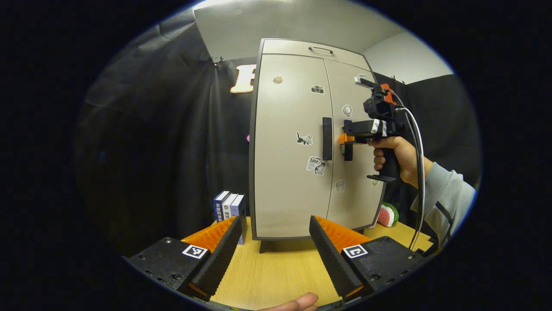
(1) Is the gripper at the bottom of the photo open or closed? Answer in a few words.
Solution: It is open.
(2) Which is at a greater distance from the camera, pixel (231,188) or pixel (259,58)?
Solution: pixel (231,188)
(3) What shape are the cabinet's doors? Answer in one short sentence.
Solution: They are tall rectangles, slightly curved by the lens.
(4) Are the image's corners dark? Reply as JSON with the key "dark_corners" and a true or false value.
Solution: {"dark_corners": true}
